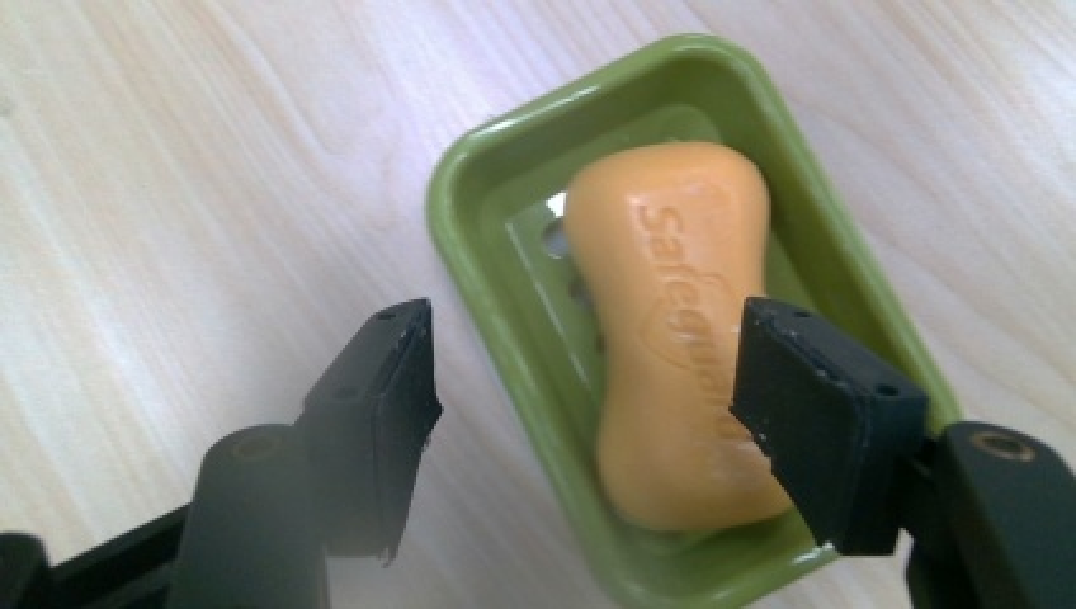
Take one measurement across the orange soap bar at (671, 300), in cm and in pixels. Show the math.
Physical span ≈ 9.0 cm
Edges: (661, 146), (687, 529)
Apparent span = √((687 − 661)² + (529 − 146)²) = 384 px
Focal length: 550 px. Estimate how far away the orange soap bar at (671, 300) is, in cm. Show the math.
Distance from the camera = focal length × physical span / apparent span = 550 × 9.0 / 384 = 12.9 cm
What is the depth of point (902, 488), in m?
0.07
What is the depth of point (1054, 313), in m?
0.16
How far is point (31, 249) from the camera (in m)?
0.18
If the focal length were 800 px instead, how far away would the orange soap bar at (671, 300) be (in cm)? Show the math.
Distance from the camera = focal length × physical span / apparent span = 800 × 9.0 / 384 = 18.8 cm
